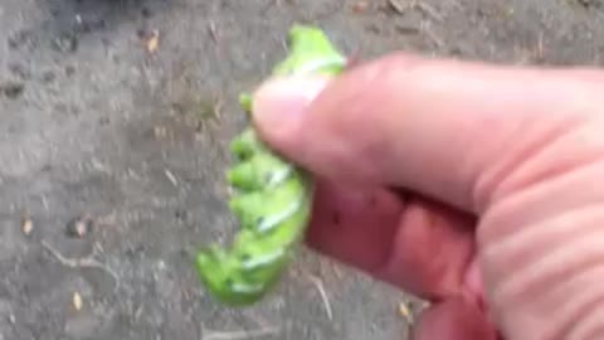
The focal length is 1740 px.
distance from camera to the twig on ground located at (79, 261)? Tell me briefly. It's roughly 857 millimetres from the lens.
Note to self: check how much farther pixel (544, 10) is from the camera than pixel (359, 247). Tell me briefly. I'd say 299 millimetres.
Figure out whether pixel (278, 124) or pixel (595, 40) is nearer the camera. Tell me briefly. Pixel (278, 124) is the nearer one.
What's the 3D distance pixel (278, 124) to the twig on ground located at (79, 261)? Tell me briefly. Estimated: 293 millimetres.
